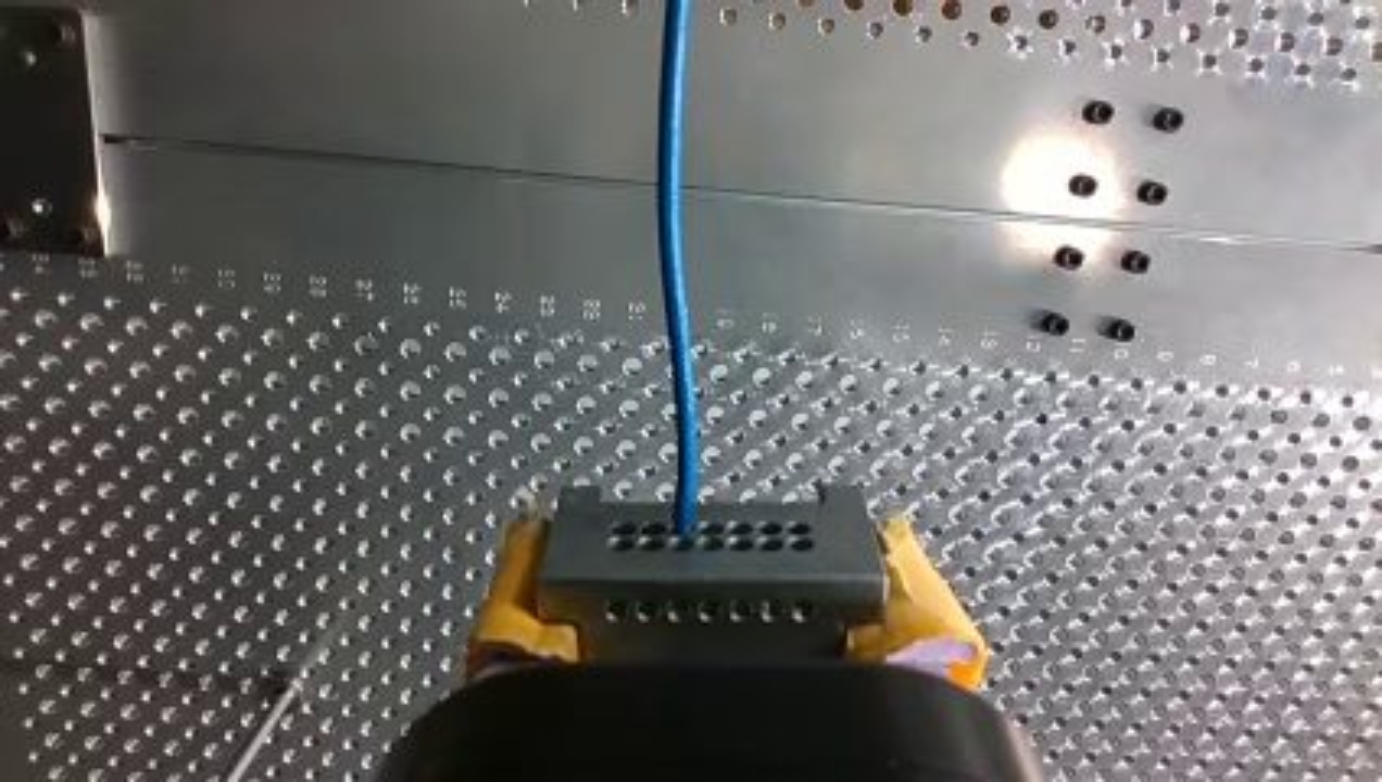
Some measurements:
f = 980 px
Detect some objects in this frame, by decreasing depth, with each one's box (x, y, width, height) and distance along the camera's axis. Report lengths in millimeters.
1. black screw: [1036, 313, 33, 23], 438 mm
2. black metal plate: [0, 10, 104, 244], 408 mm
3. black screw: [46, 23, 32, 26], 396 mm

